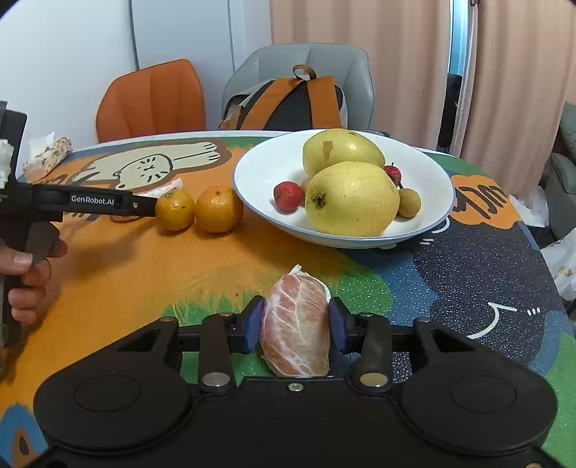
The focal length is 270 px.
1. Given a 3.6 centimetres finger opening, is the yellow pear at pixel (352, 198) narrow enough? Yes or no?
no
2. Taking the small red fruit at pixel (287, 192) as the reference, is the peeled pomelo segment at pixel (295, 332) farther or closer from the camera's point of view?
closer
3. Using the peeled pomelo segment as the anchor, which vertical direction in the image is the small red fruit at pixel (287, 192)? Answer up or down.
up
4. i need to know: does the peeled pomelo segment go farther from the camera or closer to the camera when it's moved to the white bowl at pixel (274, 161)?
farther
5. How do I get the yellow pear at pixel (352, 198) to the location of the white bowl at pixel (274, 161)? Answer in camera directions: left/right, up/down, forward/back. Answer in centimetres.
left 5.9 centimetres, up 5.7 centimetres, forward 11.4 centimetres
